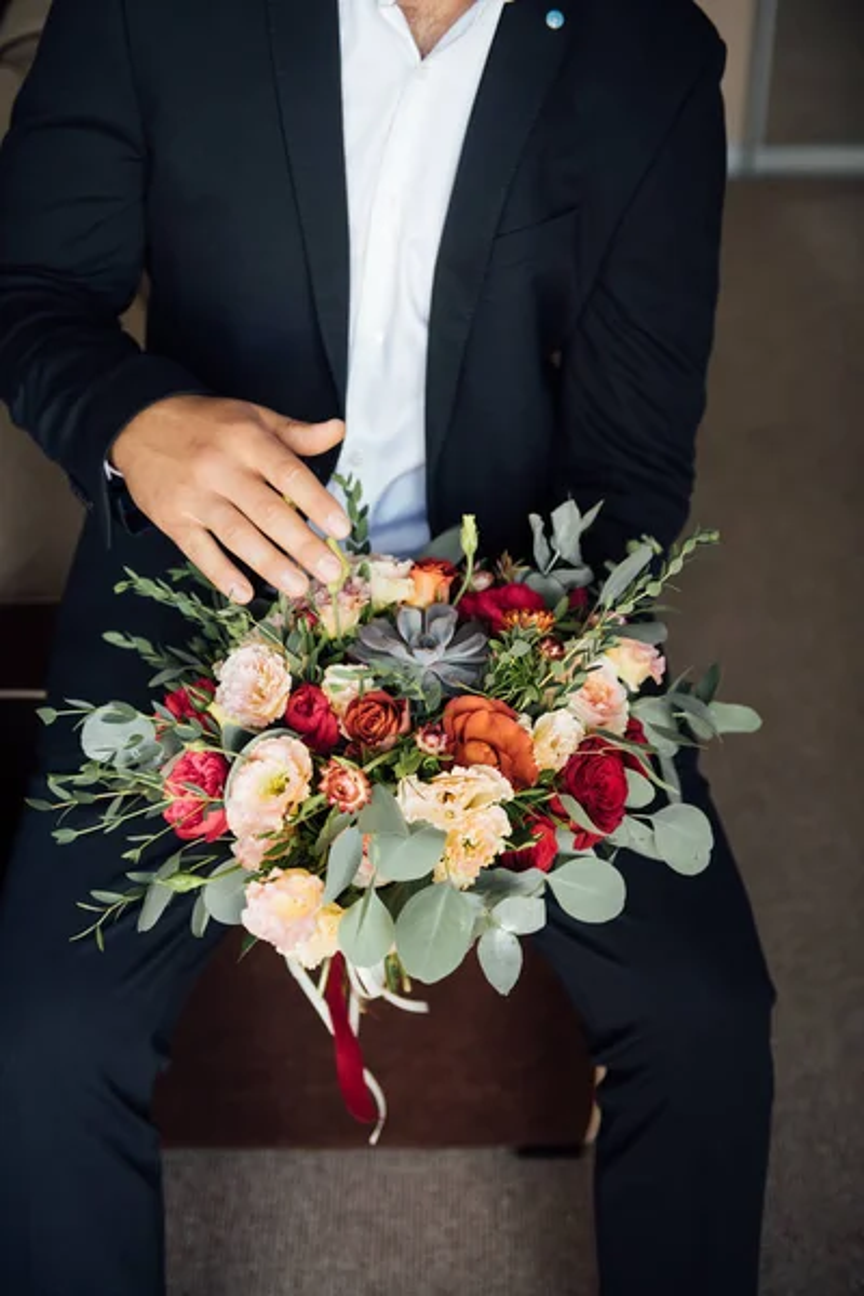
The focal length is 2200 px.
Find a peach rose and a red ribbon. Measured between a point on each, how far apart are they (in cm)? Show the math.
Peach rose: pixel (452, 795), depth ≈ 127.8 cm
Red ribbon: pixel (348, 1048), depth ≈ 155.2 cm
Offset across the image ≈ 20.9 cm
Depth offset = 155.2 - 127.8 = 27.4 cm
Distance = √(offset across the image² + depth offset²) = √(20.9² + 27.4²) = 34.5 cm
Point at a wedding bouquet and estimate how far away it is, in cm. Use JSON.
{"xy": [405, 761], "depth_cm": 130.5}
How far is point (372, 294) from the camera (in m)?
1.604
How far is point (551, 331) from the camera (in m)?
1.662
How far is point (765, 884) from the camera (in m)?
2.073
